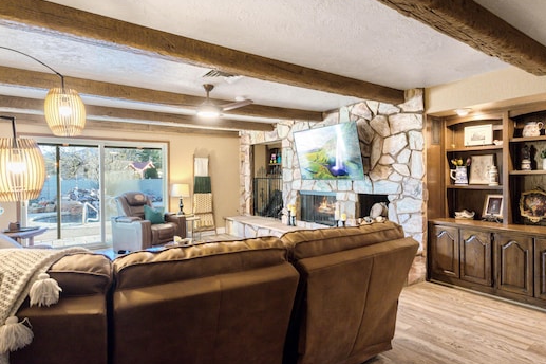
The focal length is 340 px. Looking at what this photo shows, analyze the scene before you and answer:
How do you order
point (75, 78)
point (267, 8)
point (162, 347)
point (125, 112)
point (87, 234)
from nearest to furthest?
1. point (162, 347)
2. point (267, 8)
3. point (75, 78)
4. point (125, 112)
5. point (87, 234)

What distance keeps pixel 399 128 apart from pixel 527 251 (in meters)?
1.97

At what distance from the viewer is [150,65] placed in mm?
3366

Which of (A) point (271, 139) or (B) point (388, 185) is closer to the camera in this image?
(B) point (388, 185)

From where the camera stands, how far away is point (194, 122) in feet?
20.2

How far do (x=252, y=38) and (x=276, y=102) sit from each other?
7.71 feet

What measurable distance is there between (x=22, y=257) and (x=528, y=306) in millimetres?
4195

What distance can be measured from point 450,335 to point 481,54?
2.46 meters

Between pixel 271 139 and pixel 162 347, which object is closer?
pixel 162 347

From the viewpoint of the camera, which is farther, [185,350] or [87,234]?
[87,234]

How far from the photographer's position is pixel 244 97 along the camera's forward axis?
4746mm

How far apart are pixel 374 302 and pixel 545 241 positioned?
2210 mm

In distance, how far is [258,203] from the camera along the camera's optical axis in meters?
7.78

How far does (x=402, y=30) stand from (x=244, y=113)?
298 centimetres

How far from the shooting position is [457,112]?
3.90 m

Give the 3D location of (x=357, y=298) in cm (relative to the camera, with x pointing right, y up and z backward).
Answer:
(53, -72, -207)

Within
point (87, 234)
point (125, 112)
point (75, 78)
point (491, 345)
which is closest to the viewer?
point (491, 345)

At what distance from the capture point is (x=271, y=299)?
1.67m

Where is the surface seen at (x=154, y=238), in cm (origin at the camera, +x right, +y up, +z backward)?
(-195, -94, -576)

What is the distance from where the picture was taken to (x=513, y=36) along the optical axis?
231 centimetres

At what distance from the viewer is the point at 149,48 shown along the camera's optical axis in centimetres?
249

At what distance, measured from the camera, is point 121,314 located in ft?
4.48

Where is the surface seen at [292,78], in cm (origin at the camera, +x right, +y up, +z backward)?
(19, 100, -325)
